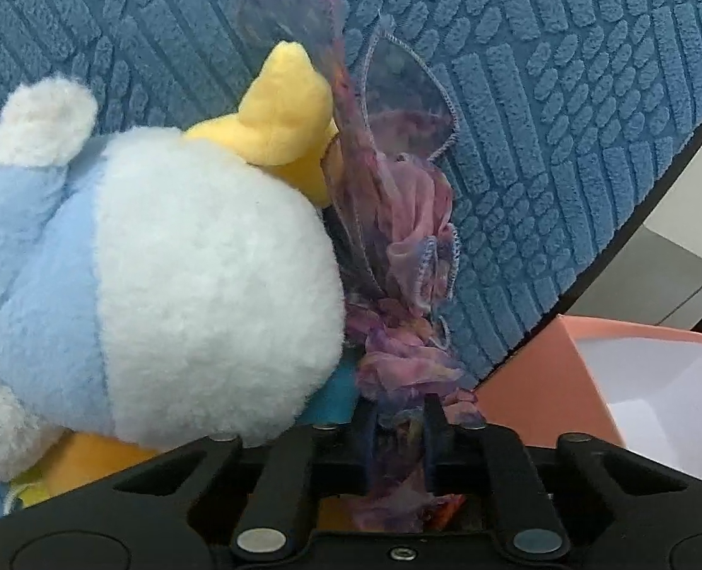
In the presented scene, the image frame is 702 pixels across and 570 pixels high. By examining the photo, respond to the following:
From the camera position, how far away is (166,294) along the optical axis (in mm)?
106

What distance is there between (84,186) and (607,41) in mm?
191

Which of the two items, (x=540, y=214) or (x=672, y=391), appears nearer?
(x=540, y=214)

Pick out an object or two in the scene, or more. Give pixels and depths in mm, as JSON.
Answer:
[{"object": "purple scarf", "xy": [398, 272], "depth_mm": 132}, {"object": "blue cushion", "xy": [562, 82], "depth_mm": 164}]

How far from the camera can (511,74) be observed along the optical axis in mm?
160

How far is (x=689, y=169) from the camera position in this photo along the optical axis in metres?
0.21

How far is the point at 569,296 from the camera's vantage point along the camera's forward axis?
25.9cm

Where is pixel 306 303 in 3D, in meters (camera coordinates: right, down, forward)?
(-0.012, 0.005, 0.125)

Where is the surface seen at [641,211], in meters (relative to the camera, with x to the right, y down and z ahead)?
(0.155, -0.041, 0.216)

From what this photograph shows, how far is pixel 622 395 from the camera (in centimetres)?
42.1

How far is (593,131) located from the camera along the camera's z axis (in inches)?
7.06

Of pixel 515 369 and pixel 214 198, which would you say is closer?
pixel 214 198

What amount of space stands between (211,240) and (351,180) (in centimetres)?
4.4

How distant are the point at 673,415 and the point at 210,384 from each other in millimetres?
529

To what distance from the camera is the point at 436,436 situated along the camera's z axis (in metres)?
0.10

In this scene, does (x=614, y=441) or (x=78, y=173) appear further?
(x=614, y=441)

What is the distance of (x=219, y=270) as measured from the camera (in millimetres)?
111
